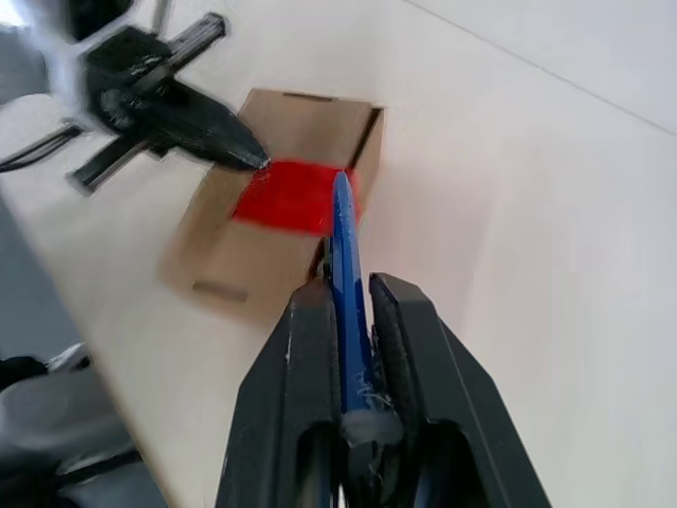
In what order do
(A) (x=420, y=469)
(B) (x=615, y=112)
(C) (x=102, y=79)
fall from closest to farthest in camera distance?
(A) (x=420, y=469) < (C) (x=102, y=79) < (B) (x=615, y=112)

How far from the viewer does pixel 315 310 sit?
7.4 cm

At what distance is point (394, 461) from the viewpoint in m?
0.06

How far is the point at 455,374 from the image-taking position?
6.5 cm

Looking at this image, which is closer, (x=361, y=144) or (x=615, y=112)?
(x=361, y=144)

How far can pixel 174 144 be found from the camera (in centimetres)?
20.2

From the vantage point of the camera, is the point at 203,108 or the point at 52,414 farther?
the point at 52,414

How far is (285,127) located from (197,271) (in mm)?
93

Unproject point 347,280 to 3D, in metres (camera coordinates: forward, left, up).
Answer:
(0.084, -0.004, -0.005)

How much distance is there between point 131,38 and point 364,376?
0.649 feet

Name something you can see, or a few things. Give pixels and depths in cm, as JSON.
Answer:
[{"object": "cutter", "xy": [346, 249], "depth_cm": 9.5}]

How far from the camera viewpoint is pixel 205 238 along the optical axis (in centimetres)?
21.8

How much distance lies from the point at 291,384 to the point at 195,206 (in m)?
0.18

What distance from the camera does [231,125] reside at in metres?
0.20

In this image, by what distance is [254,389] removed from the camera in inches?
2.46

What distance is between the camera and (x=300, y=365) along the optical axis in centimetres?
6.4

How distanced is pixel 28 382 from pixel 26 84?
1.092ft

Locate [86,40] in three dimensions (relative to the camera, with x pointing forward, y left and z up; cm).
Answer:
(18.8, 10.9, 9.7)
